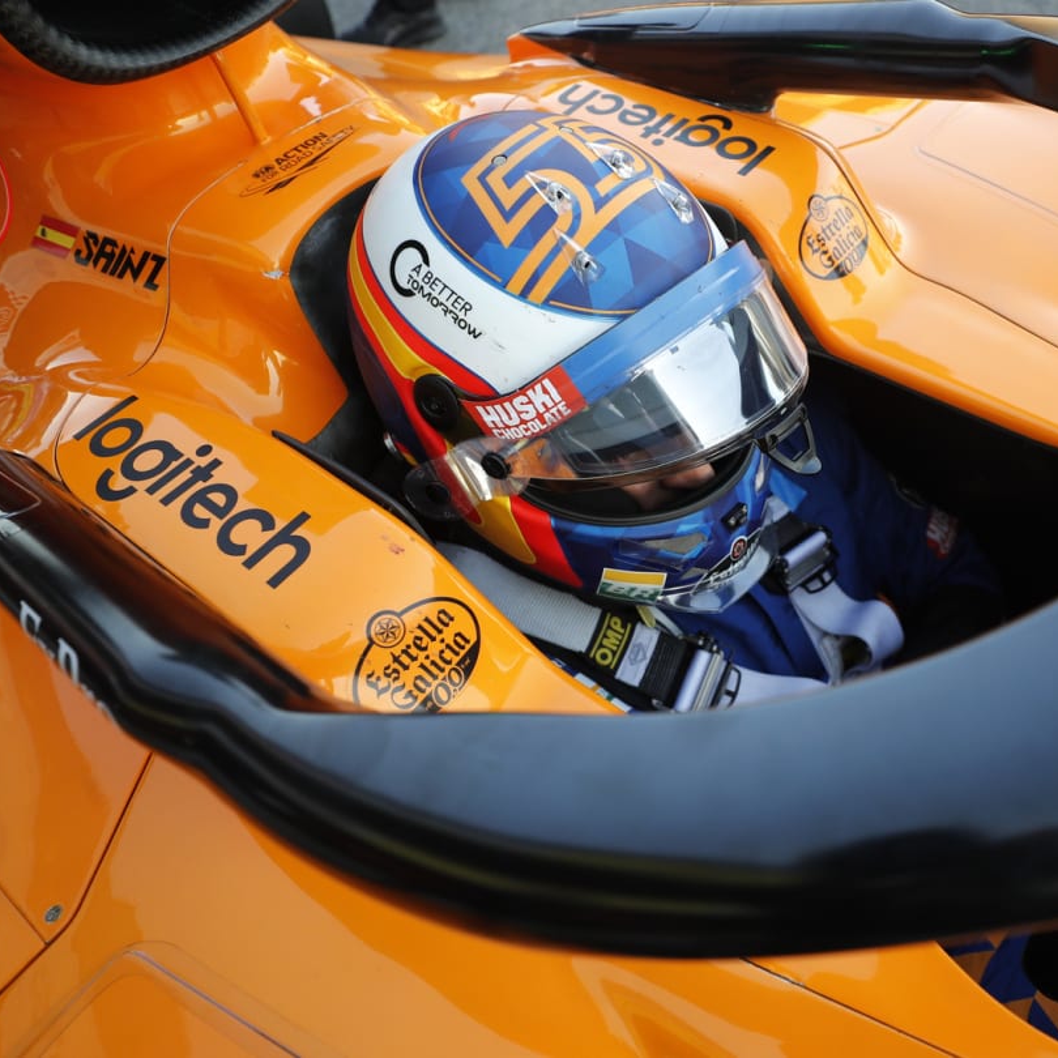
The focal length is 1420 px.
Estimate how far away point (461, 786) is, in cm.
44.7
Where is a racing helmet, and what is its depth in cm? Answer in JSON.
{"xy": [577, 361], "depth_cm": 83.0}
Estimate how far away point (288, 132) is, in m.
1.040
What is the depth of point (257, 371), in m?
0.931
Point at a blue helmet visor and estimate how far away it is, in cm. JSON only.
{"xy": [655, 391], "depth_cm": 84.6}
